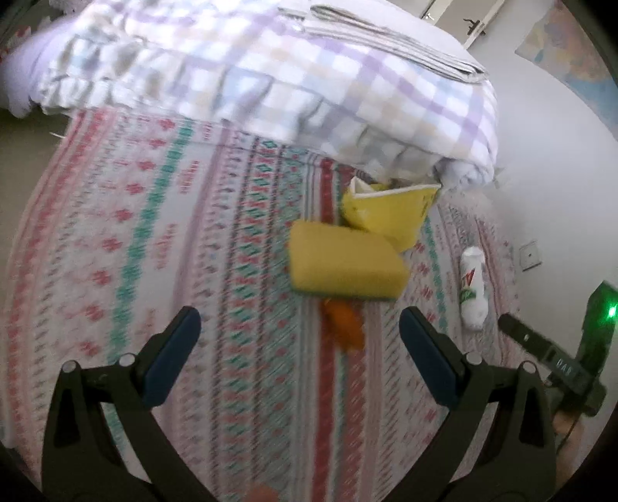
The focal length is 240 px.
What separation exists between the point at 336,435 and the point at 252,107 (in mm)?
281

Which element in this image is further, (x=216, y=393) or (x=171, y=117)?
(x=171, y=117)

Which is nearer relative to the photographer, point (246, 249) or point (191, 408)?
point (191, 408)

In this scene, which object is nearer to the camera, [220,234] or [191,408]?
[191,408]

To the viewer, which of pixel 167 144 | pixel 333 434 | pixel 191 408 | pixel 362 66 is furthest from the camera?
pixel 167 144

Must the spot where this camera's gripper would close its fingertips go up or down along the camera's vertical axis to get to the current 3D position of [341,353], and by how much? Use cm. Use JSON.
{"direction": "down", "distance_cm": 5.5}

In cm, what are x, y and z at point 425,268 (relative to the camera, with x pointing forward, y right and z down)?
(25.0, 14.7, 2.9)

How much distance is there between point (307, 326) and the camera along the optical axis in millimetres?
179

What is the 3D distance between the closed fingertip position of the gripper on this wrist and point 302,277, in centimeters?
2.3

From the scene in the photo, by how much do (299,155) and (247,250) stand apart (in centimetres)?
12.7

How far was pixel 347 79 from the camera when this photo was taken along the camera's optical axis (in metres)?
0.169

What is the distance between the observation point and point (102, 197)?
157 millimetres

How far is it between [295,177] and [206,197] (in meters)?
0.093

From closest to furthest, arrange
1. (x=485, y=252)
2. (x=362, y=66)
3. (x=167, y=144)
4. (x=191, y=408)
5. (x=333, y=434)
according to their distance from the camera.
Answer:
1. (x=191, y=408)
2. (x=333, y=434)
3. (x=362, y=66)
4. (x=167, y=144)
5. (x=485, y=252)

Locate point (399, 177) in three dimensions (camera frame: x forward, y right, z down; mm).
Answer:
(238, 110, -72)

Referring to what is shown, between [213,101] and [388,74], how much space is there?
0.161m

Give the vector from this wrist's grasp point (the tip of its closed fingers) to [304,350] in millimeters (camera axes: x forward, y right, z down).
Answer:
(39, 4, 48)

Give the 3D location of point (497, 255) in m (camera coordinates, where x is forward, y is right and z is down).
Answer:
(0.338, 0.378, 0.023)

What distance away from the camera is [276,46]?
6.21 inches

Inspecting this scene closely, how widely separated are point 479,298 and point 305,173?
25.6 centimetres

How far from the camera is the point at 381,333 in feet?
0.645

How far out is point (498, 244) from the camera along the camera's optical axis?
0.355 meters

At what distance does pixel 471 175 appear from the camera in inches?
7.47

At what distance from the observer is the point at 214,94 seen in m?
0.173

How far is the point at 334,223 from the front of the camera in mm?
231

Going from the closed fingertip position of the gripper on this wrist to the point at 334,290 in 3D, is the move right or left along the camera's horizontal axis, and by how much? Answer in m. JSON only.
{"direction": "right", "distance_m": 0.024}

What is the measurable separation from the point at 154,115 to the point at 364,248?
250 mm
